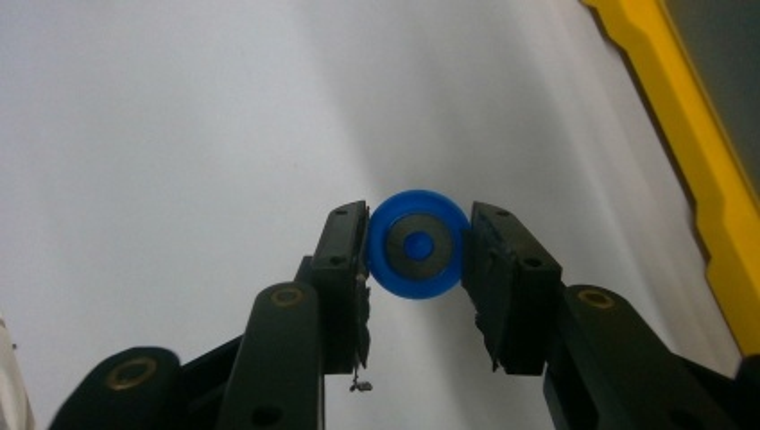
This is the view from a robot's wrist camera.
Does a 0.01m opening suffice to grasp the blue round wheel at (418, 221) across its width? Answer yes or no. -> No
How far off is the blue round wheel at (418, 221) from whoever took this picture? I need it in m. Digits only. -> 0.09
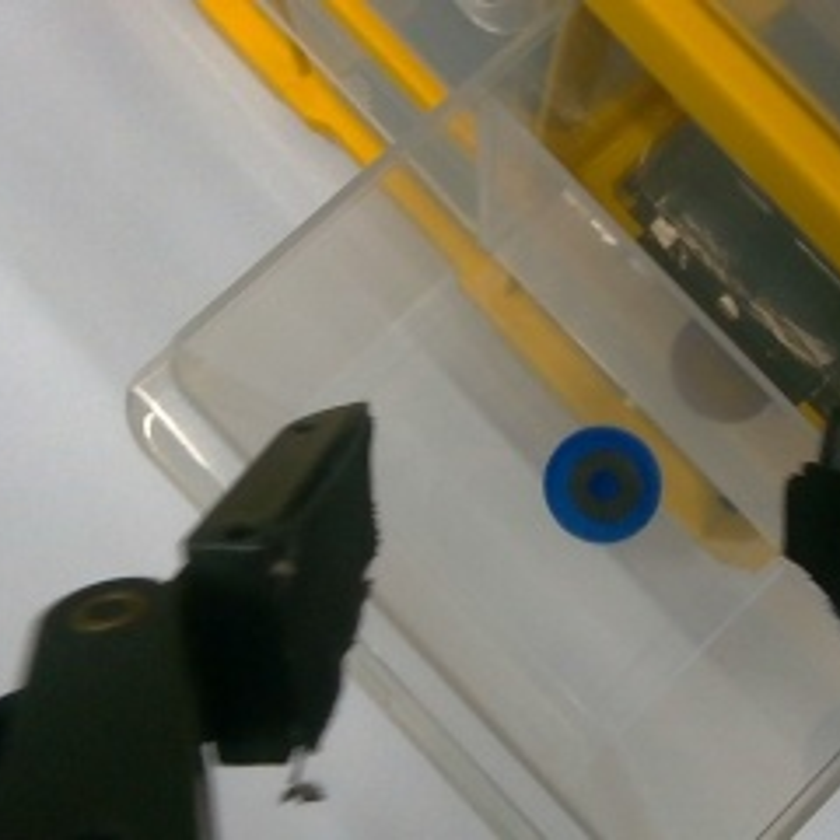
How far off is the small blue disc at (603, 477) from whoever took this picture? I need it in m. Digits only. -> 0.19
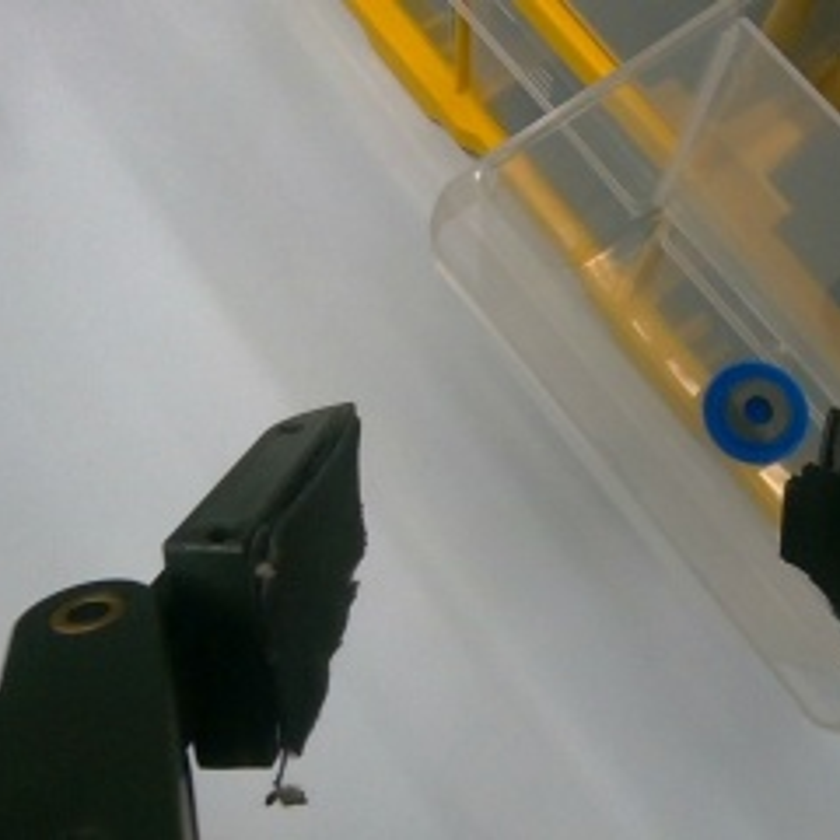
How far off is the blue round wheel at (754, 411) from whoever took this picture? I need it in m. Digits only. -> 0.21
